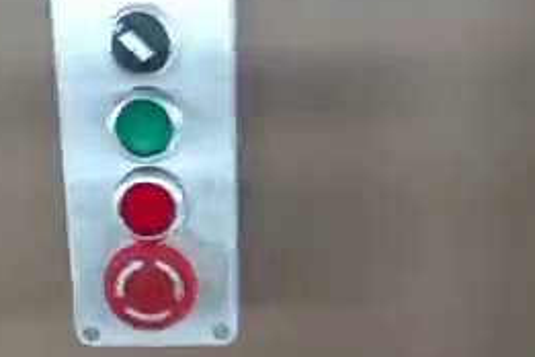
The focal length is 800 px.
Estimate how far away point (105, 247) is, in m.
0.333
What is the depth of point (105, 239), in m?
0.332
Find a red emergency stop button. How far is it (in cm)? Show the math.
Pixel: (150, 280)
Opposite edges: (105, 286), (197, 286)
Span in pixels = 197 - 105 = 92 px
Real span ~ 3.8 cm
Distance = focal length * real span / span in pixels = 800 * 3.8 / 92 = 33.0 cm
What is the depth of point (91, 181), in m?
0.326
